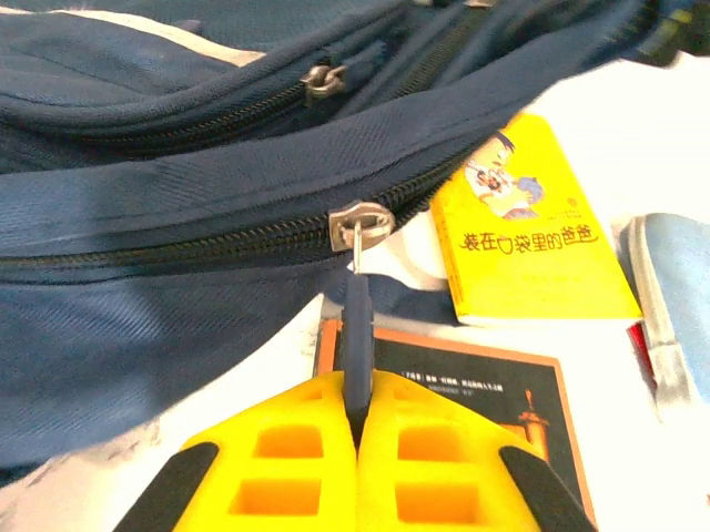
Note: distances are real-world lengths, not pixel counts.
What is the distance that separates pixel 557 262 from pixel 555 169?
10.2cm

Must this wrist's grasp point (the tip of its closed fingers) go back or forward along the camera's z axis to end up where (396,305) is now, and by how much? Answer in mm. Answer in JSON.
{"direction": "forward", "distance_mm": 170}

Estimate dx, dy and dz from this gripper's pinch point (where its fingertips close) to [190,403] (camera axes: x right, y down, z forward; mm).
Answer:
(-79, 37, 111)

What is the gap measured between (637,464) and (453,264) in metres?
0.165

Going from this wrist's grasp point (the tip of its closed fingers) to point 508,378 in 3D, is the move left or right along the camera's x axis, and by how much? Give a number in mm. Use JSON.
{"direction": "right", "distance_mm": 87}

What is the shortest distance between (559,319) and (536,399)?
0.224 feet

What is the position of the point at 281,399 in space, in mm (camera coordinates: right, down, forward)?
(-13, 24, 78)

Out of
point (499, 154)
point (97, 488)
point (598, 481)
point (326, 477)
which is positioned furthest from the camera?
point (499, 154)

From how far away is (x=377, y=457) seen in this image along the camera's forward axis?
6.1cm

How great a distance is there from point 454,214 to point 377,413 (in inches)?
9.88

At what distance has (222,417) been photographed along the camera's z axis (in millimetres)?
208

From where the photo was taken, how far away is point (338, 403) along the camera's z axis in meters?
0.077

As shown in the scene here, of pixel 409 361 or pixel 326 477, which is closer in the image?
pixel 326 477

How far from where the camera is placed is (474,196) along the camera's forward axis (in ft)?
1.059

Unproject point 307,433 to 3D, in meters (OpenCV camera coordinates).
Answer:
(-0.007, 0.028, 0.071)

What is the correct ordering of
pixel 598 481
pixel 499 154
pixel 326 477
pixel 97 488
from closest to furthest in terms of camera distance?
pixel 326 477, pixel 97 488, pixel 598 481, pixel 499 154

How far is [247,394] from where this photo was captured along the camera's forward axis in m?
0.217

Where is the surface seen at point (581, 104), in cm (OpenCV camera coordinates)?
(25.2, -17.6, 47.5)

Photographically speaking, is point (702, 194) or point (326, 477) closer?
point (326, 477)

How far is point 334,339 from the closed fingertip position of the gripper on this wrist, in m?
0.137

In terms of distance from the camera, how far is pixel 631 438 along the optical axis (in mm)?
270

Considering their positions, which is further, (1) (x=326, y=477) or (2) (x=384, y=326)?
(2) (x=384, y=326)

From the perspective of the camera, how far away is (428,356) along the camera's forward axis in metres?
0.242

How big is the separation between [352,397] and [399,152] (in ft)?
0.208

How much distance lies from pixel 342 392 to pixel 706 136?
648 millimetres

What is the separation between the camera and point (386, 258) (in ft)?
0.939

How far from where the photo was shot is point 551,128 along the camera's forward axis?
43.1 centimetres
